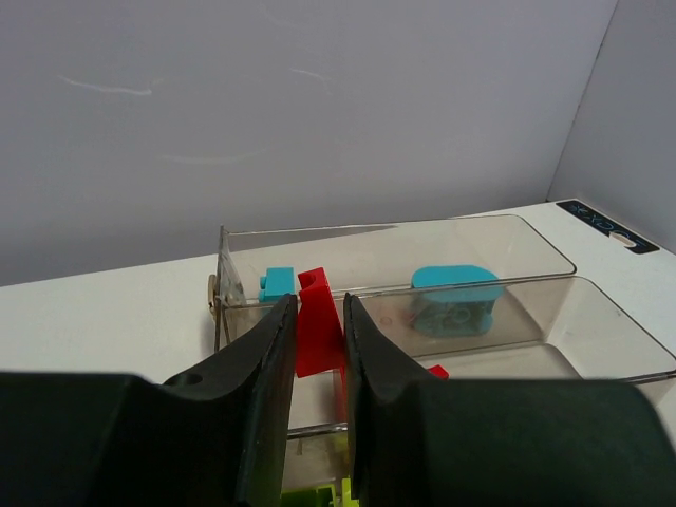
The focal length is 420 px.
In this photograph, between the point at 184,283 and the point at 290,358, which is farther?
the point at 184,283

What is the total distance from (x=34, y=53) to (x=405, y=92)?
293 millimetres

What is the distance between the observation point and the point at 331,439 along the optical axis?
16.9 centimetres

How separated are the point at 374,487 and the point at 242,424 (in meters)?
0.02

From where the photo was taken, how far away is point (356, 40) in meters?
0.35

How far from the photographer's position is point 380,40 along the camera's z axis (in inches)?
14.00

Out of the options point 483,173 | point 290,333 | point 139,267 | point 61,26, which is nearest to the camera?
point 290,333

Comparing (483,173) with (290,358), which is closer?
(290,358)

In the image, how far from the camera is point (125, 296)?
0.32 metres

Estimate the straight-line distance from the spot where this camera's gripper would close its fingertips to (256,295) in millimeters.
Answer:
178

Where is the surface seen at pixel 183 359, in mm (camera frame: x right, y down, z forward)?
(-102, 66, 271)

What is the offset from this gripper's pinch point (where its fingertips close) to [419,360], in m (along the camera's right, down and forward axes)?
(0.061, 0.051, 0.127)

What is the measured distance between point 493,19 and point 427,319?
11.85 inches

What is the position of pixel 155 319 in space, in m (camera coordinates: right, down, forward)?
(-0.133, 0.043, 0.300)

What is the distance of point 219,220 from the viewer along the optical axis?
0.40 meters

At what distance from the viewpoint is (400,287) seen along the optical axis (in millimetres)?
342

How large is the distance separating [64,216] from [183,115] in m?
0.13

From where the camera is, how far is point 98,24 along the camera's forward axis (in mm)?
284

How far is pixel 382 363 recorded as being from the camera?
8.6cm

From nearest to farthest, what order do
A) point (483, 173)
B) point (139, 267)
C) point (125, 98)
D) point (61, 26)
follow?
point (61, 26) < point (125, 98) < point (139, 267) < point (483, 173)

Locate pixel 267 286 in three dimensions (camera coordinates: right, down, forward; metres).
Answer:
(-0.048, 0.018, 0.284)

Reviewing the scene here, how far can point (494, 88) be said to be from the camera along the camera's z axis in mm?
422

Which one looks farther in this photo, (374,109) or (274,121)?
(374,109)

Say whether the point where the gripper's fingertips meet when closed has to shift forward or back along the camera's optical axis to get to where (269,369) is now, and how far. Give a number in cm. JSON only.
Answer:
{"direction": "back", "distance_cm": 6.4}

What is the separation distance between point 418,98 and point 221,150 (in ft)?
0.64

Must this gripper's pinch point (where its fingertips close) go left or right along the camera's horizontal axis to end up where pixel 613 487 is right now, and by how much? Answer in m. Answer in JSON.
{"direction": "right", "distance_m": 0.026}

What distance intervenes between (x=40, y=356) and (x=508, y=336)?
31.3cm
